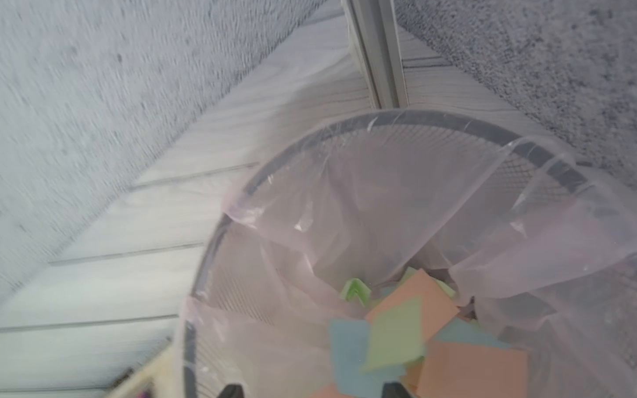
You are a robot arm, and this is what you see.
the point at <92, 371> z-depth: 459 millimeters
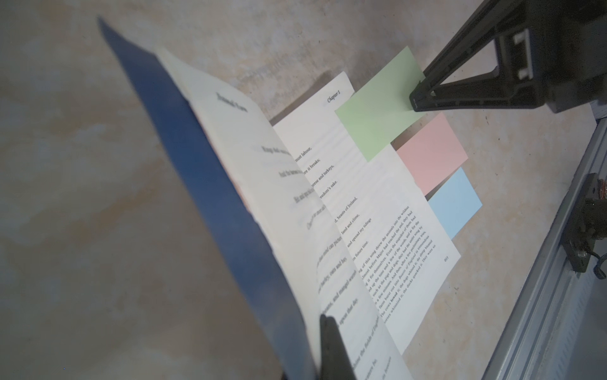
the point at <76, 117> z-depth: 118 millimeters
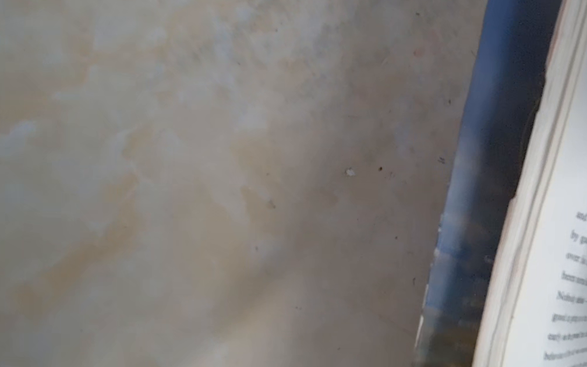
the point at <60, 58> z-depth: 165 millimeters
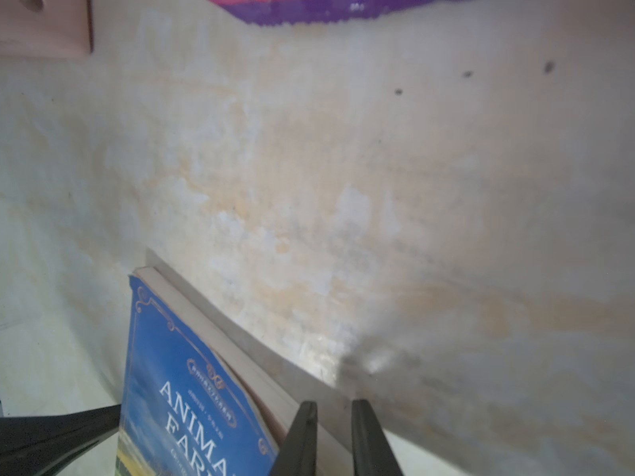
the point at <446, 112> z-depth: 70 millimeters
